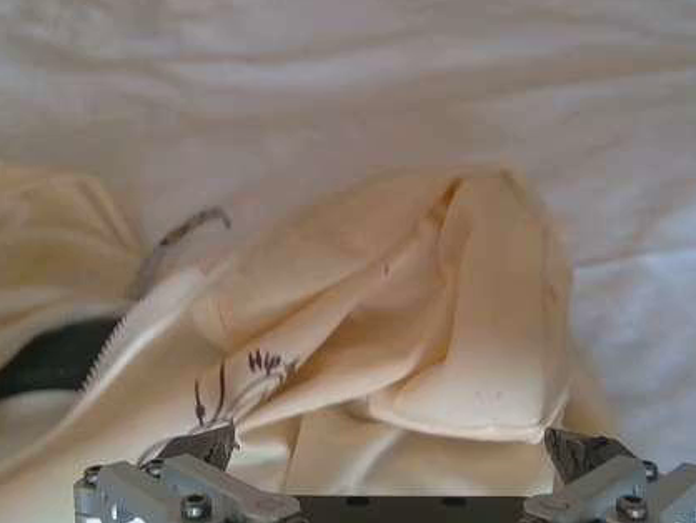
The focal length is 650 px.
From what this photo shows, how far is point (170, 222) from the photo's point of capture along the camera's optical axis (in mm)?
398

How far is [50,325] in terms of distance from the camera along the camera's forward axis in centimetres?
30.9

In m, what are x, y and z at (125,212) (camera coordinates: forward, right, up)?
(0.406, -0.137, 0.030)

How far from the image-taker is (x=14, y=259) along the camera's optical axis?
0.352 m

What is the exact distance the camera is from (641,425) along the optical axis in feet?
0.915

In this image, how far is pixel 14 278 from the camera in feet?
1.115

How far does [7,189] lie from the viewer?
0.399 metres

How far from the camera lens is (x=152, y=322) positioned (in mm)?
251

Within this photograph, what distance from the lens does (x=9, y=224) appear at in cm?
37.9

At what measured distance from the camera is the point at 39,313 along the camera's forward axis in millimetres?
312
